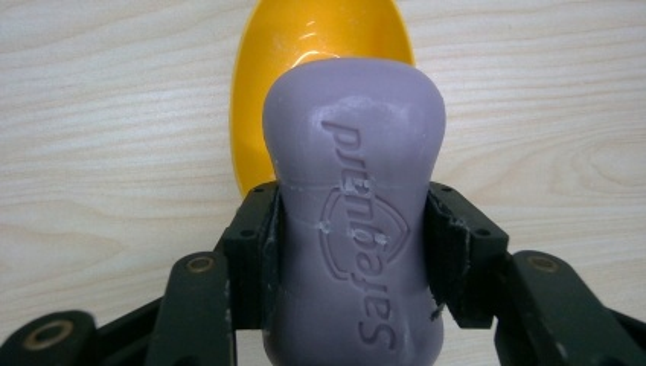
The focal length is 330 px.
Question: Not the pixel distance, the real one: how far is point (581, 160) from point (69, 92)? No need to be exact.
Answer: 302 mm

Question: need distance the purple soap bar near (354, 229) to point (302, 40)
No need to be exact. (Use 'can't see it' if it's out of view.)
Answer: 131 mm

Question: Depth of point (259, 16) from the viewer? No need to be exact.
Answer: 174 mm

Question: Quick one: depth of the yellow dish near (252, 98)? No need to be exact. (Use 'can't see it' if it's out of view.)
Answer: 173 mm

